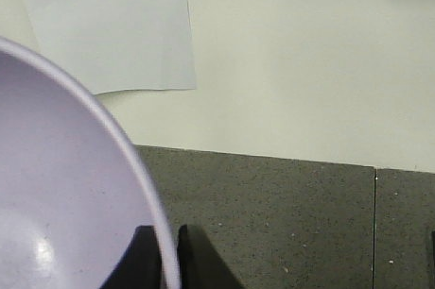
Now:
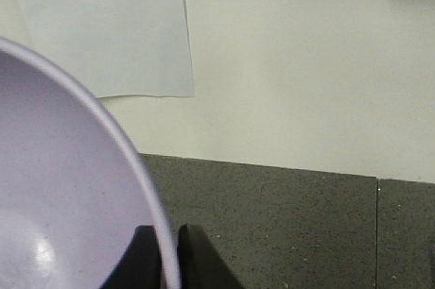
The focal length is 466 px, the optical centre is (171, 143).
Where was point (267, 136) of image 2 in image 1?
[267, 127]
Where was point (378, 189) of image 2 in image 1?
[376, 178]
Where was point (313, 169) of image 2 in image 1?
[312, 160]
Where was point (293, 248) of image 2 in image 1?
[293, 235]
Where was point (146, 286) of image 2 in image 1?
on the gripper
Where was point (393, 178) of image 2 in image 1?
[391, 167]
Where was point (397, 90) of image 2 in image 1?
[394, 80]
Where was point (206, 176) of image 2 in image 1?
[208, 167]
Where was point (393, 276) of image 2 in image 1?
[390, 260]
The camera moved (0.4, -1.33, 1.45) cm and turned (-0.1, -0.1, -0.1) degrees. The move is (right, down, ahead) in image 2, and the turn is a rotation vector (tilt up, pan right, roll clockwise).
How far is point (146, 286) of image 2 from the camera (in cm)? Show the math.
Same point in image 1: it moves with the camera, so can't triangulate
Depth by eye ~ 8.6 cm
